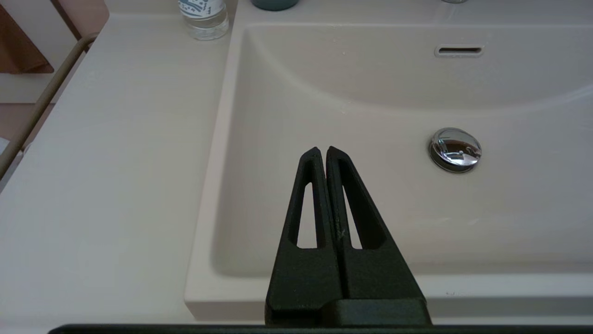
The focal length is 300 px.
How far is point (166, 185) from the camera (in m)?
0.353
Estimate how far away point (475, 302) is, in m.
0.216
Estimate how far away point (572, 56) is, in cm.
43.3
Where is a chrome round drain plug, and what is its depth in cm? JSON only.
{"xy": [454, 146], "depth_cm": 43.5}
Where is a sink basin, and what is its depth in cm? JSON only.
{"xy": [346, 80], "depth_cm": 45.2}
